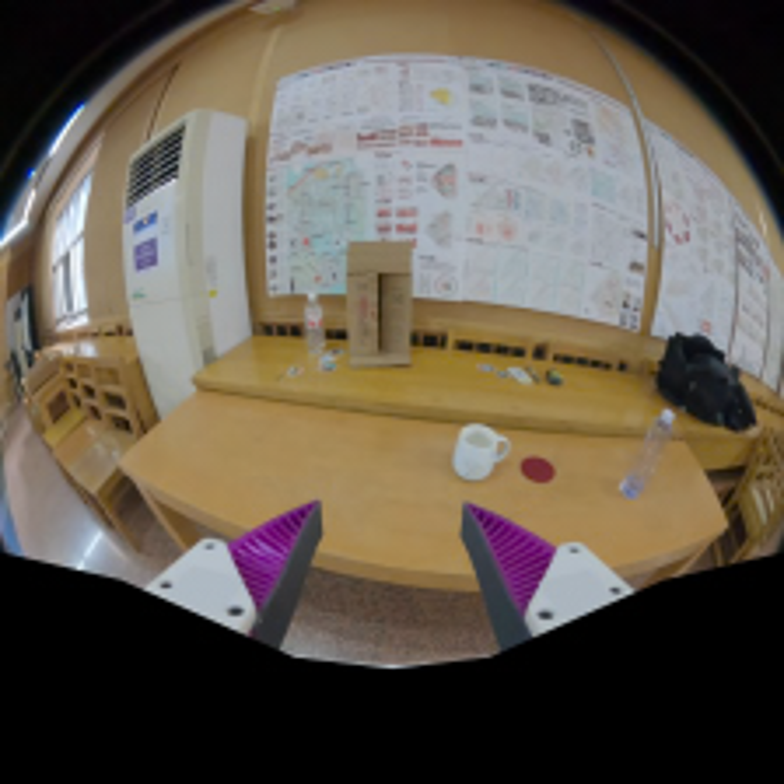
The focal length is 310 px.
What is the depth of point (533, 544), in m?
0.103
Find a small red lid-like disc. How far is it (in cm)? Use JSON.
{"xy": [540, 463], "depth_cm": 67.4}
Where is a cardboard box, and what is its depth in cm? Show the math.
Pixel: (379, 306)
Edges: (348, 304), (411, 304)
Apparent size = 411 - 348 = 63 px
Actual size ~ 21.6 cm
Distance = focal length * actual size / apparent size = 310 * 21.6 / 63 = 106.3 cm
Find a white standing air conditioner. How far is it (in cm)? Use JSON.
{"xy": [176, 239], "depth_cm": 78.0}
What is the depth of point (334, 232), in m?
1.091
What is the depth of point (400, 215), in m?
1.016
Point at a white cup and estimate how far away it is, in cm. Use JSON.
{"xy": [477, 453], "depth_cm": 58.6}
